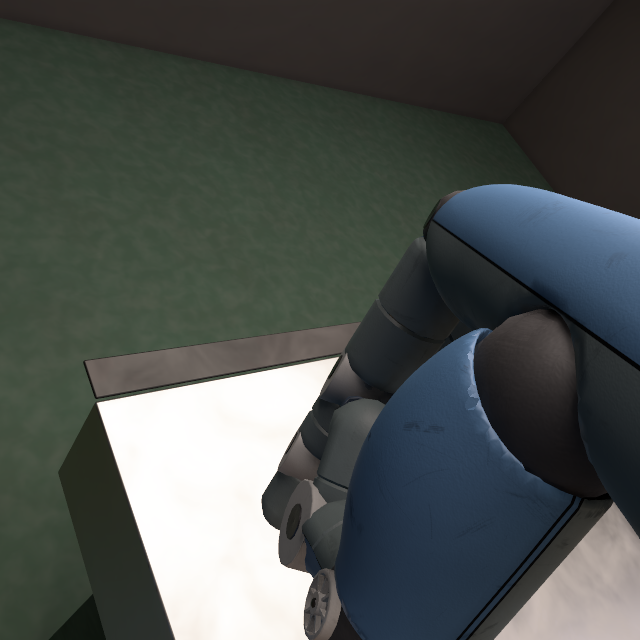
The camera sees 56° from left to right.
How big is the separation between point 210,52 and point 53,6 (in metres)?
0.567

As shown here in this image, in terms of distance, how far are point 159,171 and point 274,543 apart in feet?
5.033

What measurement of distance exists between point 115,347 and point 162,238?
38.8 centimetres

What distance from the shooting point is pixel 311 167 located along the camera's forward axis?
86.14 inches

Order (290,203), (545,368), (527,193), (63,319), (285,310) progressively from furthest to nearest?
(290,203)
(285,310)
(63,319)
(527,193)
(545,368)

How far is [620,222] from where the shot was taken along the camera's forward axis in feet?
0.396

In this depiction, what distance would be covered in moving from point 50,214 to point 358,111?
5.267 ft

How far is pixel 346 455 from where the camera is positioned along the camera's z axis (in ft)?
0.644

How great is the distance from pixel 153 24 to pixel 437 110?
163.9 cm

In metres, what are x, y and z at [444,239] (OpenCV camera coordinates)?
(0.036, -0.023, 0.172)

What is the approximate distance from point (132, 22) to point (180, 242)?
884 millimetres

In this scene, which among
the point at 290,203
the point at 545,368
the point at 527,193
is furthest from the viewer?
the point at 290,203

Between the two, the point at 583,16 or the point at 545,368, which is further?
the point at 583,16

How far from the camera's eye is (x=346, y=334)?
1.825ft

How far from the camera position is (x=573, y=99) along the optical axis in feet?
10.548

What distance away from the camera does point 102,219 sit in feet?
5.028

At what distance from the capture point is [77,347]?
128.9 centimetres

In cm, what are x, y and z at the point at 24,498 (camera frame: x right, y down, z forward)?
(-52.9, 31.9, 106.5)

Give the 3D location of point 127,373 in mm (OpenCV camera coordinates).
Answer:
(-134, 37, 416)

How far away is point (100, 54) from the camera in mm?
1929

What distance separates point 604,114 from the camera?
10.177 ft

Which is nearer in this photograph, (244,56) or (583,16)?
(244,56)

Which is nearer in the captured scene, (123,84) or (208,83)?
(123,84)
